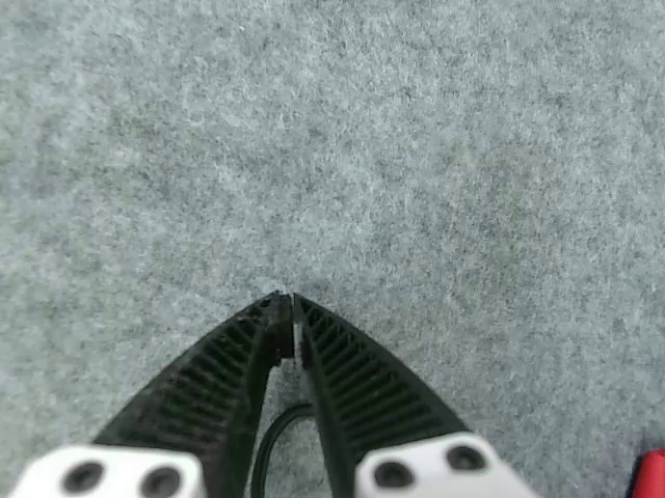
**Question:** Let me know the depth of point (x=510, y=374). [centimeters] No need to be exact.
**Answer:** Roughly 16 centimeters from the viewpoint.

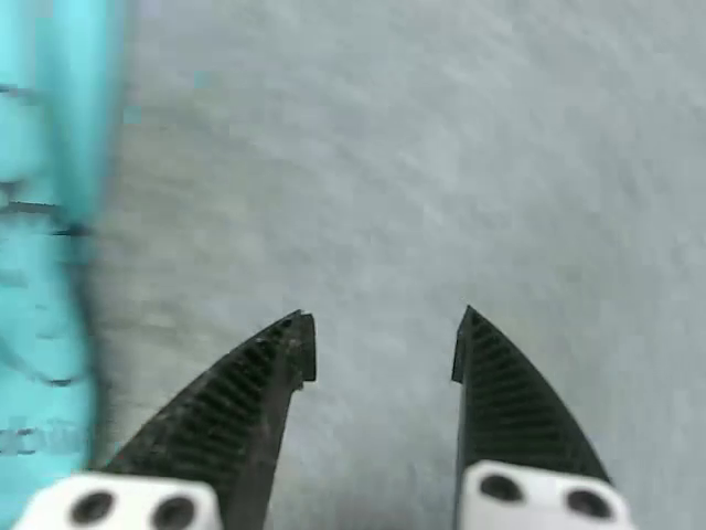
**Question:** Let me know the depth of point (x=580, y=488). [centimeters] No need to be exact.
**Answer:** Roughly 7 centimeters from the viewpoint.

